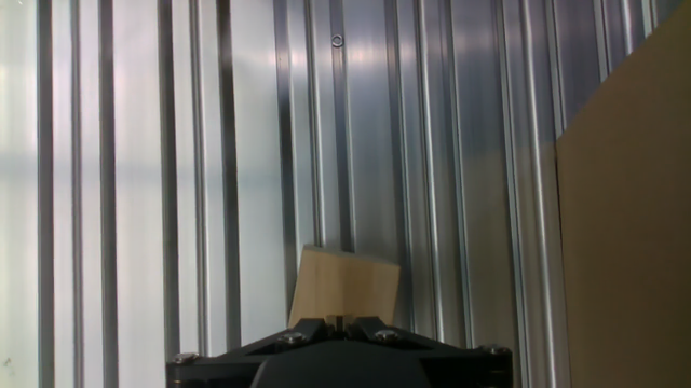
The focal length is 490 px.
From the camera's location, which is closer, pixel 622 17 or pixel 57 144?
pixel 57 144

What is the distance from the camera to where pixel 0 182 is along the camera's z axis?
0.32 meters

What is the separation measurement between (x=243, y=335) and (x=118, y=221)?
114 mm

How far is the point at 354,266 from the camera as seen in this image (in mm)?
282

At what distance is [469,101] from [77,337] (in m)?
0.31

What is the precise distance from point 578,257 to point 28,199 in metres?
0.35

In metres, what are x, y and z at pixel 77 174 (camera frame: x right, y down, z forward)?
(-0.181, -0.011, 0.328)

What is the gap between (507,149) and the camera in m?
0.36

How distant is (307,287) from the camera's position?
28.3 cm

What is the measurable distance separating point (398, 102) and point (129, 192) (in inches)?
7.73

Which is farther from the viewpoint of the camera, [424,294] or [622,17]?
[622,17]

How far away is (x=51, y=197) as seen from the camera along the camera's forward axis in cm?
32.5

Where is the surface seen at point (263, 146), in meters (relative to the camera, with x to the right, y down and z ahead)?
(-0.059, -0.031, 0.341)

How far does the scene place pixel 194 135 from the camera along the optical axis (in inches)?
13.26

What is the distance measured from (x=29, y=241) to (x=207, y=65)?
0.17 metres

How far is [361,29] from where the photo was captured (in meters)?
0.35

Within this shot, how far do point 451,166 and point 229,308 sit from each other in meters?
0.18

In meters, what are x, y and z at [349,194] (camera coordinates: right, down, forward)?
(0.000, 0.003, 0.344)

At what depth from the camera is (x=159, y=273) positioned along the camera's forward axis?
1.076 ft

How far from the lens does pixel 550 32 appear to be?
1.202 ft

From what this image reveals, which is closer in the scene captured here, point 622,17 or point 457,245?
point 457,245
